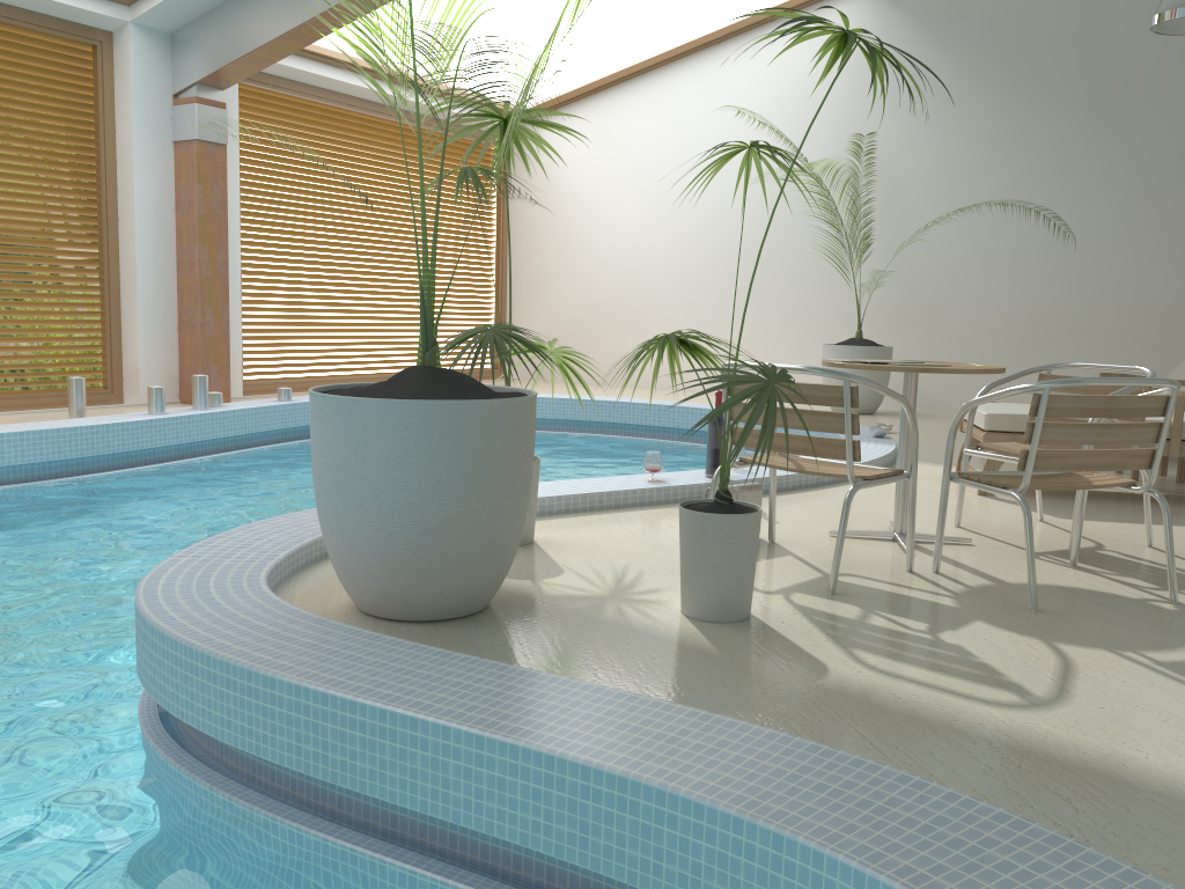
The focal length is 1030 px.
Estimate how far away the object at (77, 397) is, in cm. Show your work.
Edge pixels: (76, 376), (77, 417)
True size ~ 29.4 cm
Apparent size = sqrt((77 - 76)**2 + (417 - 376)**2) = 41 px
Distance from the camera = focal length * true size / apparent size = 1030 * 29.4 / 41 = 738.6 cm
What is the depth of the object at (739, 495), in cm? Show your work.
Edge pixels: (706, 491), (762, 515)
True size ~ 24.7 cm
Apparent size = sqrt((762 - 706)**2 + (515 - 491)**2) = 61 px
Distance from the camera = focal length * true size / apparent size = 1030 * 24.7 / 61 = 417.1 cm
